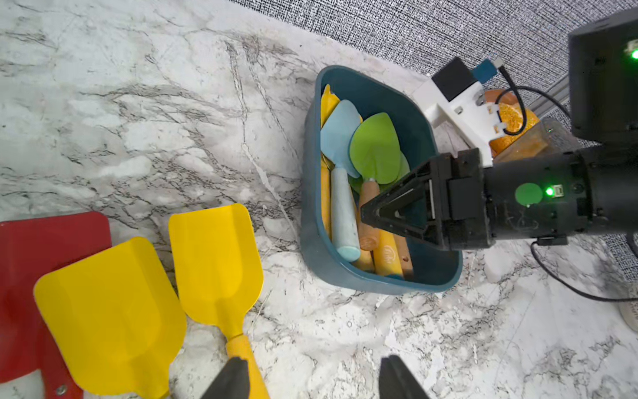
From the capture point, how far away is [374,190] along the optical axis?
12.51 inches

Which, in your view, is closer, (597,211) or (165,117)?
(597,211)

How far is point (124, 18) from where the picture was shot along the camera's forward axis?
30.7 cm

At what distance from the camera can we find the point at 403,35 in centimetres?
52.9

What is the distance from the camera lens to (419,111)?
37.0 cm

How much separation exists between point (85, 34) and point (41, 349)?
264mm

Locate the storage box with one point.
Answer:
[312, 231]

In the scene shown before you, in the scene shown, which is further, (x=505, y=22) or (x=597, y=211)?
(x=505, y=22)

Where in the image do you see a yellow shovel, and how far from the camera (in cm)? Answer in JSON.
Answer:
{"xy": [215, 264], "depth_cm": 22.4}

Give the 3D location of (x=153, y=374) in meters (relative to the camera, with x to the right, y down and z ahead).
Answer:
(-0.108, 0.107, 0.185)

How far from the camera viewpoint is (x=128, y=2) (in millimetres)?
317

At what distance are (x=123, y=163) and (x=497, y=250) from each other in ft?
1.550

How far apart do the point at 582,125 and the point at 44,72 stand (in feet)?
1.303

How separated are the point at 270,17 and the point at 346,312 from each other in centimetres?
39.1

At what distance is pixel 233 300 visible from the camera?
0.727 feet

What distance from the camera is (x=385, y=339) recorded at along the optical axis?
0.924 feet

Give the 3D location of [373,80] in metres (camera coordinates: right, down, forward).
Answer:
(0.065, -0.133, 0.356)

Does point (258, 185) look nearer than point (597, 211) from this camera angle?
No

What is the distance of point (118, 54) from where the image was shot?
0.284 m
